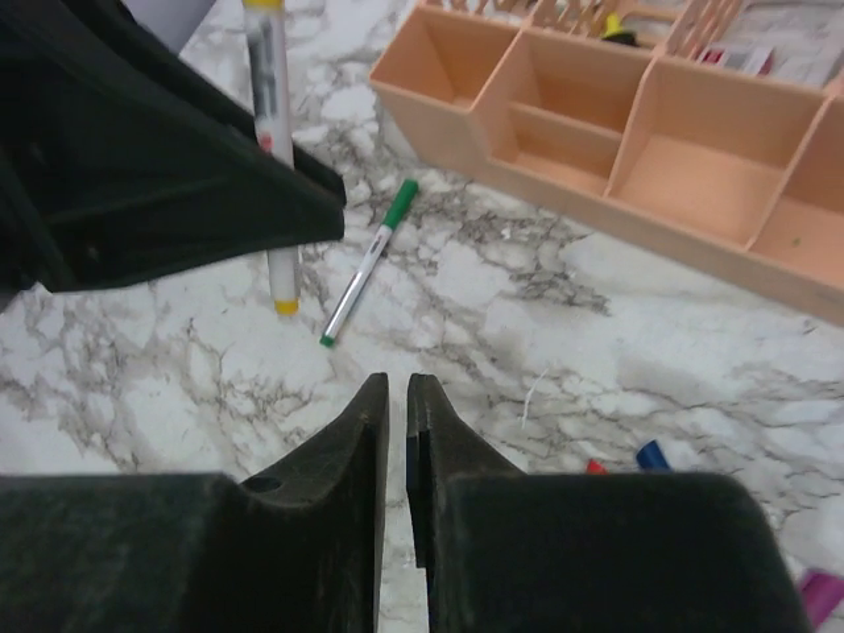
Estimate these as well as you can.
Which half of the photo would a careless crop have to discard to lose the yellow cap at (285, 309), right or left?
left
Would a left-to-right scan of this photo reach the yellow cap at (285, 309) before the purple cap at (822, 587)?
yes
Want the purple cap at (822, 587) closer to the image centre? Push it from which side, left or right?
right
